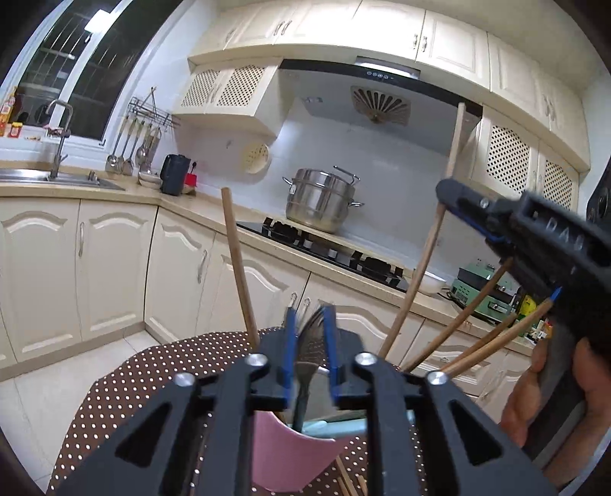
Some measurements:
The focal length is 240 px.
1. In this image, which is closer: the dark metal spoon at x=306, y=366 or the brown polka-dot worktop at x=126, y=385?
dark metal spoon
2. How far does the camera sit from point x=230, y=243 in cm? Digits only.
14.4
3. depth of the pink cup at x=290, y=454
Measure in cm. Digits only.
11.2
